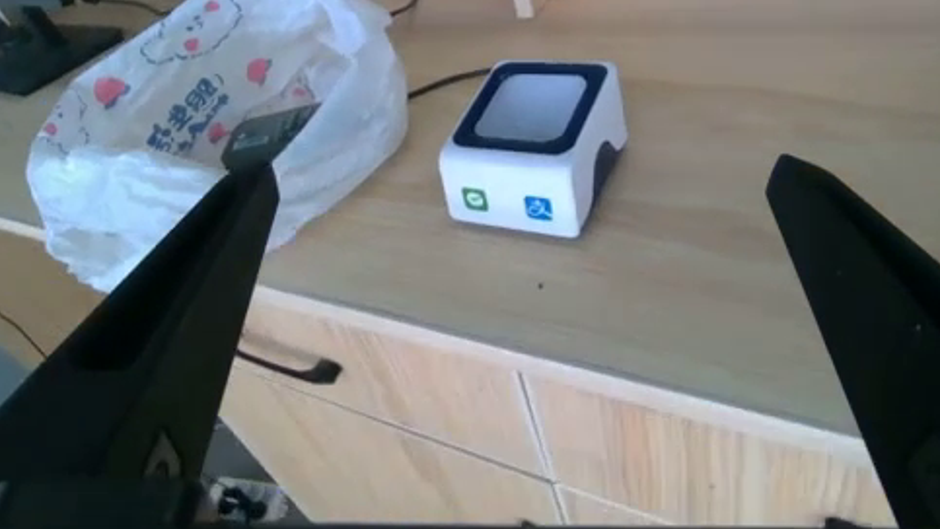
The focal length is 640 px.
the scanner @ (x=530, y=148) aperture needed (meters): 0.109
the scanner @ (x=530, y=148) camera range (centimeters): 37.8
